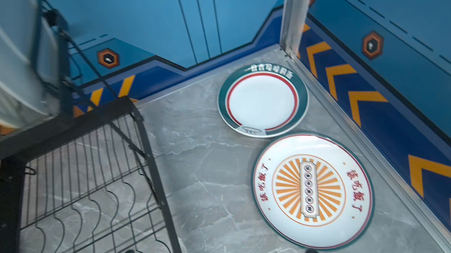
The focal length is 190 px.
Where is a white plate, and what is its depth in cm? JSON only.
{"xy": [336, 191], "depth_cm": 34.8}
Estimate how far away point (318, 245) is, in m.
0.314
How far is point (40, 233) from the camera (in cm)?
39.2
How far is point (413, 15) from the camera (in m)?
0.281
